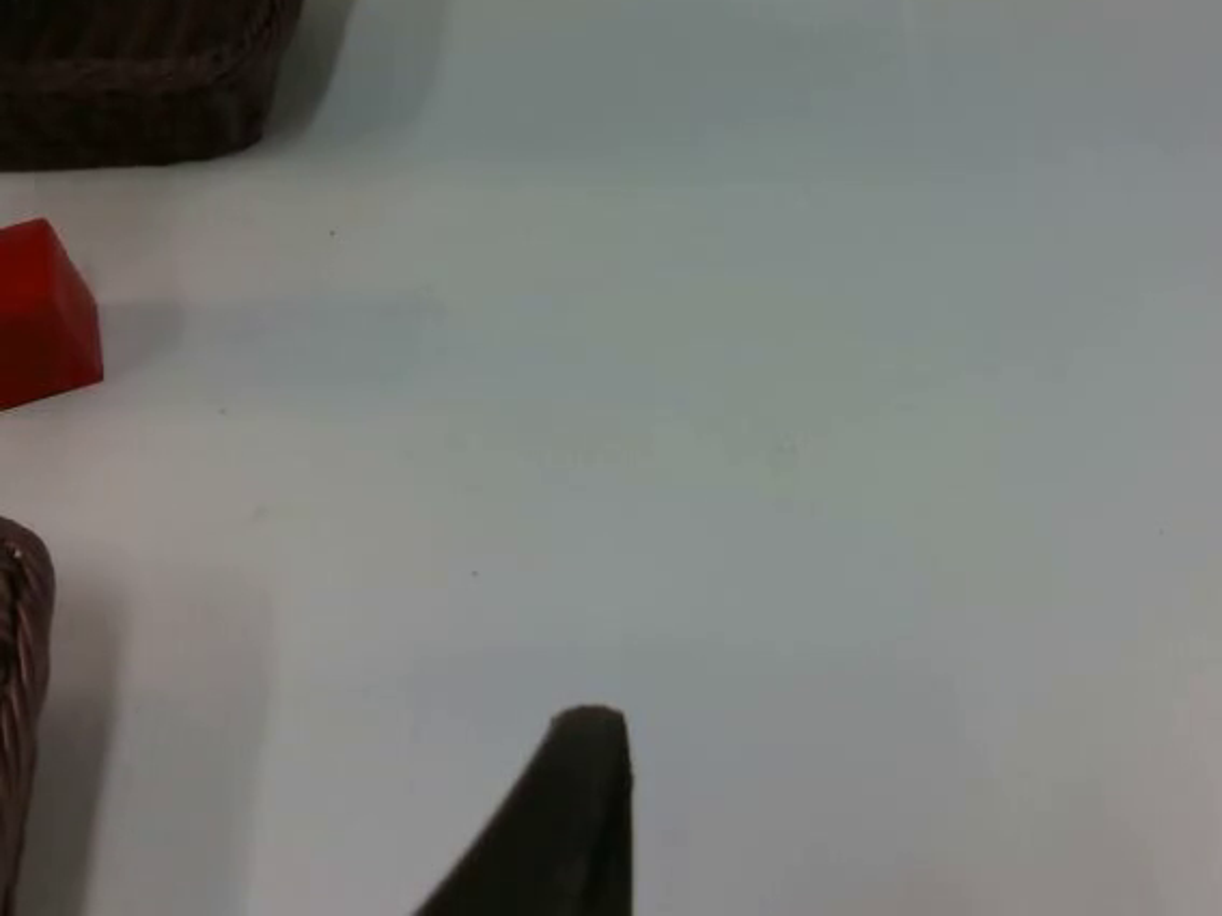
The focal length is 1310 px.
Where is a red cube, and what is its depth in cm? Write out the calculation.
Position in the image: (46, 311)
Edge pixels: (51, 225), (51, 395)
Size in pixels = 395 - 225 = 170 px
True size: about 6.7 cm
Depth = focal length * true size / size in pixels = 1310 * 6.7 / 170 = 51.6 cm
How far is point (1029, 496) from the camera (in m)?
0.475
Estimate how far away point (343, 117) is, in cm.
63.9
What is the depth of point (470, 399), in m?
0.519
